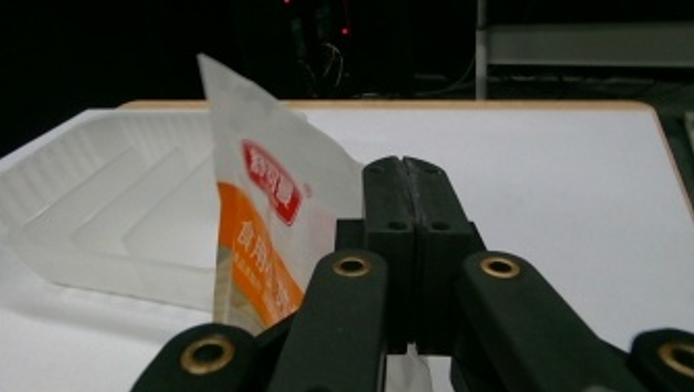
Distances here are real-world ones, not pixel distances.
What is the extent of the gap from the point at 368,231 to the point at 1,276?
44.7 cm

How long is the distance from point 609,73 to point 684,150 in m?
0.550

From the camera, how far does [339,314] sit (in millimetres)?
63

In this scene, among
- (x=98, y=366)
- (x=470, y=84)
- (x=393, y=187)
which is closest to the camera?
(x=393, y=187)

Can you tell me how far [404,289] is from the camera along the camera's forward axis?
83 millimetres

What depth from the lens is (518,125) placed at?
1.533 ft

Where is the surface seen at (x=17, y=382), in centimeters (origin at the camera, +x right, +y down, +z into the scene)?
(-21.5, 12.2, 30.5)

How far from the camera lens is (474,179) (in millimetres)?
402

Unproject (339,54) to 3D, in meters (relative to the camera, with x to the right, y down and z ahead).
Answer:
(-0.032, -0.641, 2.024)

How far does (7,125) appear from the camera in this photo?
3.584ft

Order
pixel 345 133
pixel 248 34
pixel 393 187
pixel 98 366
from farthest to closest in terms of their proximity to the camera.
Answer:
pixel 248 34
pixel 345 133
pixel 98 366
pixel 393 187

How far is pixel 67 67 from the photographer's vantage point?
4.082 ft

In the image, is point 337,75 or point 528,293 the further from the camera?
point 337,75

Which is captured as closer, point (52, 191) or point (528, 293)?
point (528, 293)

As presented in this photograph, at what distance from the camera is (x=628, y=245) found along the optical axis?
307mm

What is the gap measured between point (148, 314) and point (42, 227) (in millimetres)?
113

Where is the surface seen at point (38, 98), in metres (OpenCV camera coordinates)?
(-0.790, -0.251, 1.165)

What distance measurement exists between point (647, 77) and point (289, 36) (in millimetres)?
1488

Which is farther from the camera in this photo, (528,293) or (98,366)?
(98,366)

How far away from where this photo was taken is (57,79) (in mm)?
1214

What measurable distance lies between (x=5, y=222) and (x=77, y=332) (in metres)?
0.111

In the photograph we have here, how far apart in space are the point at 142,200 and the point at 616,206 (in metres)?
0.372

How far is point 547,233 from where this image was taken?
1.085ft
